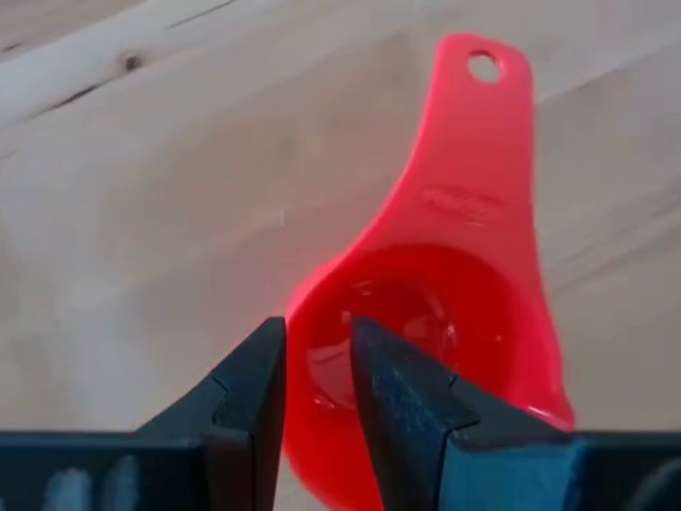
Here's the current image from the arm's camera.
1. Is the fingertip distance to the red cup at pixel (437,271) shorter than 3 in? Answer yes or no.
Yes
